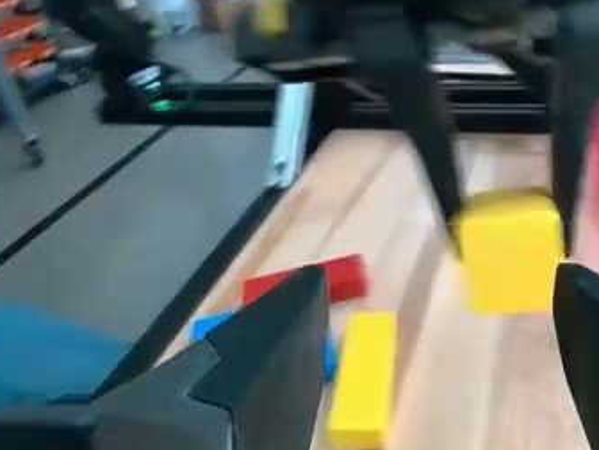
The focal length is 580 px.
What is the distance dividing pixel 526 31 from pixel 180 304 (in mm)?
272

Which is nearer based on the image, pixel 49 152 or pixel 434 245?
pixel 434 245

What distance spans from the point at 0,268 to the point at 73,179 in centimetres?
59.5

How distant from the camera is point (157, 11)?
4155mm

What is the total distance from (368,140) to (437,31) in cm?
33.4

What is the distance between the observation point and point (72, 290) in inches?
74.87

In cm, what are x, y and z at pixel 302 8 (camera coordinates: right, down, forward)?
(0.1, -7.3, 19.2)

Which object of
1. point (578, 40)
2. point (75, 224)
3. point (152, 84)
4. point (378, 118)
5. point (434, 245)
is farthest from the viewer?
point (75, 224)

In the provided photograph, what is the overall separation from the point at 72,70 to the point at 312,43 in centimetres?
375.6

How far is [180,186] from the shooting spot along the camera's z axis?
236.0 centimetres

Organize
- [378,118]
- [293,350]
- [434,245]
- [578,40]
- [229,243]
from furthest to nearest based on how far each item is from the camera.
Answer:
1. [378,118]
2. [229,243]
3. [434,245]
4. [578,40]
5. [293,350]

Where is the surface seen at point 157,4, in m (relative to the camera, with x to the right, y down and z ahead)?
(-0.976, -1.547, 4.128)

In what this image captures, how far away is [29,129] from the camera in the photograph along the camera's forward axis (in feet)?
9.107

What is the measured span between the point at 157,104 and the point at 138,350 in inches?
14.23

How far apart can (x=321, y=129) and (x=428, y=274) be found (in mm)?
240

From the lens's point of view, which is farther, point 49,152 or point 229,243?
point 49,152

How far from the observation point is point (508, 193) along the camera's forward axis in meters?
0.200

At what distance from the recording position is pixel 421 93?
0.619 feet

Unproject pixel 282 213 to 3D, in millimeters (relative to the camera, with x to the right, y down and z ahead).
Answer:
(-11, -9, 452)

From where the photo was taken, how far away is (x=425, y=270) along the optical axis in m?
0.363

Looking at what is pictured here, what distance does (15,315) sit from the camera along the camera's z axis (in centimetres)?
78.7

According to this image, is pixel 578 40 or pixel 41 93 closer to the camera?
pixel 578 40

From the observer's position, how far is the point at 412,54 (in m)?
0.185
